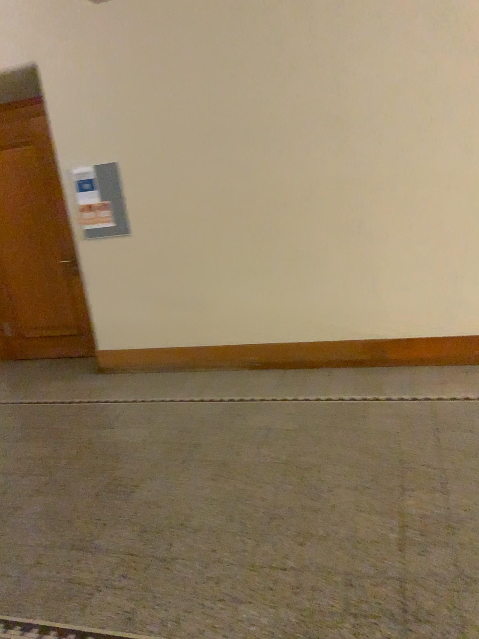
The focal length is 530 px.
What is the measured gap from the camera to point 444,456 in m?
2.81

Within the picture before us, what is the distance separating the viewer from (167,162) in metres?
4.27

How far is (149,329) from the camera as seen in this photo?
4738 mm

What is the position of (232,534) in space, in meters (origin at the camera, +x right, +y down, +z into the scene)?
(-0.03, 1.02, 2.43)

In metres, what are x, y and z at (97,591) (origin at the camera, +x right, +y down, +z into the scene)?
(-0.58, 1.15, 2.18)

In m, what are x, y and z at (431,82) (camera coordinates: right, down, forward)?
(1.30, -1.55, 3.56)

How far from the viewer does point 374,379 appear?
3.96m

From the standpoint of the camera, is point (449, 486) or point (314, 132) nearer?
point (449, 486)

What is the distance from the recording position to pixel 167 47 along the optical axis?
403cm

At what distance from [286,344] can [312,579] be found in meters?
2.43

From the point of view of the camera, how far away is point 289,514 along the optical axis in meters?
2.52

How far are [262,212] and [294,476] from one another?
214cm

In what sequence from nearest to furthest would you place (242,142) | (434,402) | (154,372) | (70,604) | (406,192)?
(70,604) < (434,402) < (406,192) < (242,142) < (154,372)

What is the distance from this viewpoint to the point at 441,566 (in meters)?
2.07

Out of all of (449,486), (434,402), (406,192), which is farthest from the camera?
(406,192)

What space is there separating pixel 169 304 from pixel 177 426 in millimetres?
1330

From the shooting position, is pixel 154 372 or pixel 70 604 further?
pixel 154 372

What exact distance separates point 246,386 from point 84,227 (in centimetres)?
199

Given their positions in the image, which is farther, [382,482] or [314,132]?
[314,132]

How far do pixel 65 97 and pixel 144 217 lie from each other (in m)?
1.18

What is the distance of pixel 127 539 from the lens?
249 cm

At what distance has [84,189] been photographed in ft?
14.8

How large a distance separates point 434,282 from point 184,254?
1987 millimetres
